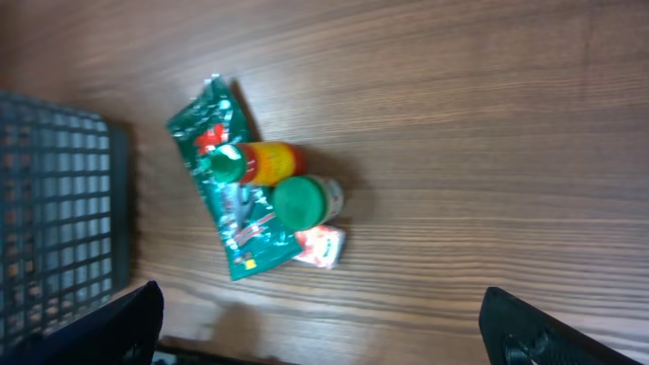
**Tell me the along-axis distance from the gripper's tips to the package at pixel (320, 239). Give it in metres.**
0.299 metres.

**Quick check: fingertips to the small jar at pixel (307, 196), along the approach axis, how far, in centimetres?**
27.2 centimetres ahead.

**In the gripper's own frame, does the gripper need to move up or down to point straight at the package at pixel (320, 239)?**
For pointing at the package at pixel (320, 239), the required vertical shift in gripper coordinates is down.

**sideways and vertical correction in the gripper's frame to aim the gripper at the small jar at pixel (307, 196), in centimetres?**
It's 1.8 centimetres left and 10.5 centimetres down in the gripper's frame.

